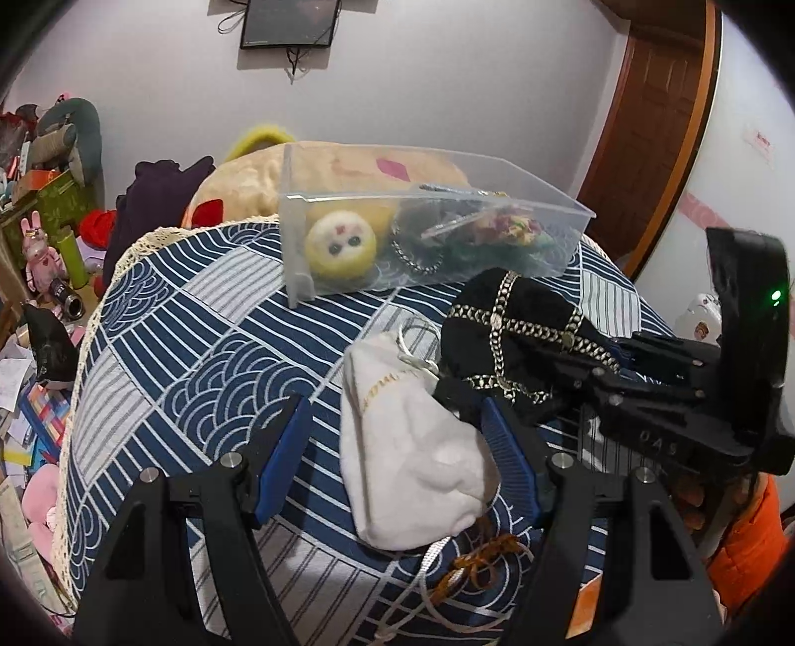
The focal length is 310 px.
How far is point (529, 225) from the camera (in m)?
0.208
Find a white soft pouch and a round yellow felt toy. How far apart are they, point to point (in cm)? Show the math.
White soft pouch: at (421, 476), depth ≈ 9.1 cm
Round yellow felt toy: at (341, 245), depth ≈ 17.5 cm
Offset across the image ≈ 10.4 cm
Depth offset = 17.5 − 9.1 = 8.4 cm
Distance = √(offset across the image² + depth offset²) = √(10.4² + 8.4²) = 13.4 cm
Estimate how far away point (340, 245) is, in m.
0.175
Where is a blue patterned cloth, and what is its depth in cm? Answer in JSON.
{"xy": [197, 351], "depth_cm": 15.8}
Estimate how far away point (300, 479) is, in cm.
12.0
